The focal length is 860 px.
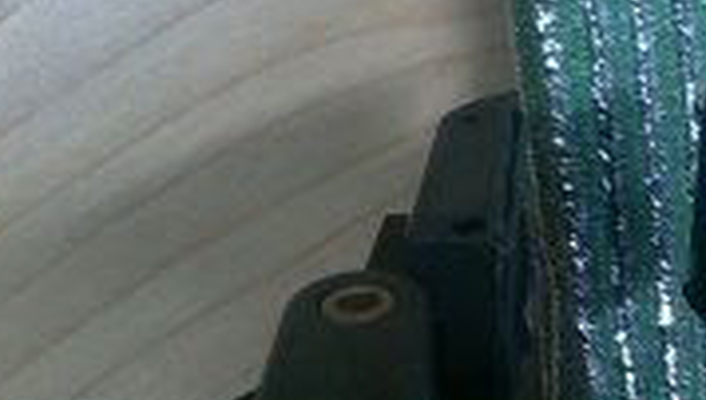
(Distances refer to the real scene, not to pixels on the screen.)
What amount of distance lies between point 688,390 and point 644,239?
0.03 m

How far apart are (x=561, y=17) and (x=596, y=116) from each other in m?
0.01

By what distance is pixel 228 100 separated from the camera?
0.12 m

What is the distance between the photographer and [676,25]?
0.335 ft

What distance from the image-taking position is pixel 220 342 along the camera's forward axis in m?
0.13

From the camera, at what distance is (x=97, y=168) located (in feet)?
0.41

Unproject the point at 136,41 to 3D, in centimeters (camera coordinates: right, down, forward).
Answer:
(-2.9, -2.2, 12.5)

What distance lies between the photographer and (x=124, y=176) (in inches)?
4.97

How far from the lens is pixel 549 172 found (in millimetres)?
103

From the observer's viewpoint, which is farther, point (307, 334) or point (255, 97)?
point (255, 97)

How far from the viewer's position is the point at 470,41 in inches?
4.87

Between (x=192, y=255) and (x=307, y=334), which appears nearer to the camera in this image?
(x=307, y=334)

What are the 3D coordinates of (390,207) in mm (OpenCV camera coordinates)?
(6, 1, 125)

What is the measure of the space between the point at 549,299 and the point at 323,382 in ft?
0.16

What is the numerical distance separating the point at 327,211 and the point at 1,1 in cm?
5.2

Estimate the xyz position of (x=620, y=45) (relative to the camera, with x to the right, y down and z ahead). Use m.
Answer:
(0.033, -0.019, 0.102)

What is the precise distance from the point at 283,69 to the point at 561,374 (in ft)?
0.19

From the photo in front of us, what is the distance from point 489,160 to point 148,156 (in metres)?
0.06

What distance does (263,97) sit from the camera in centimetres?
12.5

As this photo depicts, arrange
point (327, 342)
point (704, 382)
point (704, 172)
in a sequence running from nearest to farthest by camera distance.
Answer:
point (327, 342) → point (704, 172) → point (704, 382)

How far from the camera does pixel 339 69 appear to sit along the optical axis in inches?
4.90

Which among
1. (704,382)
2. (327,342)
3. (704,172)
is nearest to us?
(327,342)

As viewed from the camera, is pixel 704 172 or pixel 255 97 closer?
pixel 704 172
